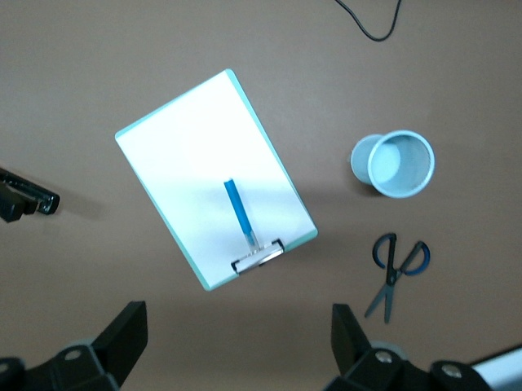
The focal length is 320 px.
To spot the cup near the beginning of an edge-to-edge sweep of the photo, should the sweep begin at the left or right edge?
right
From the middle of the image, which direction, left or right, should a sideways sweep go so that it meets the cup on its way to the border?
right
